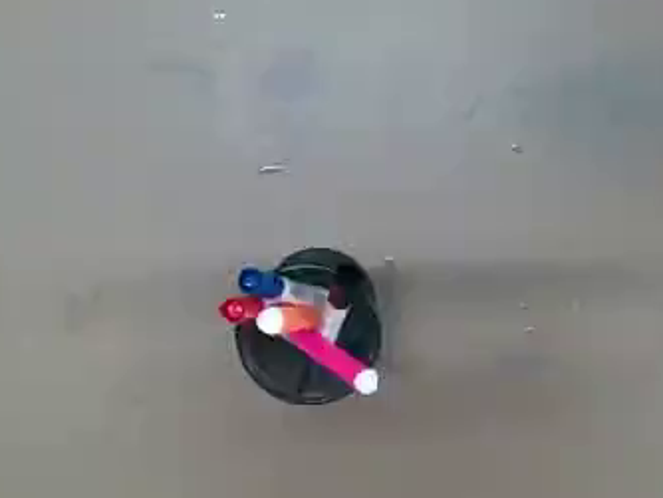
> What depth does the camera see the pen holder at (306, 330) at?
That's 0.464 m.
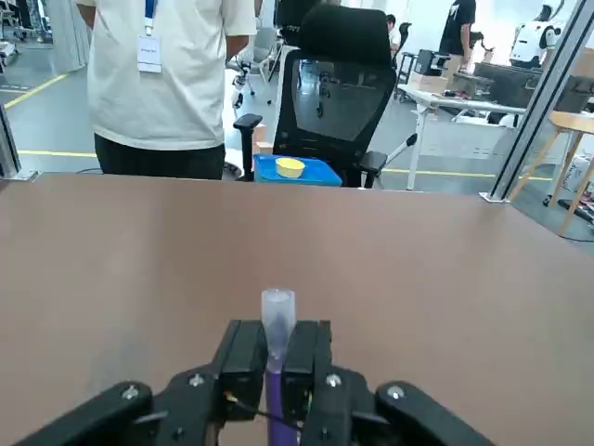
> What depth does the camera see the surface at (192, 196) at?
That's 0.755 m.
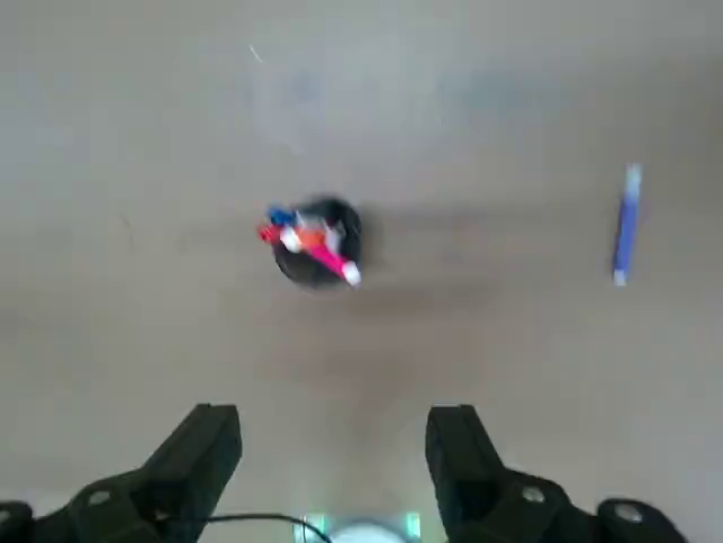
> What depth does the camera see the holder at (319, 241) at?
That's 0.436 m.
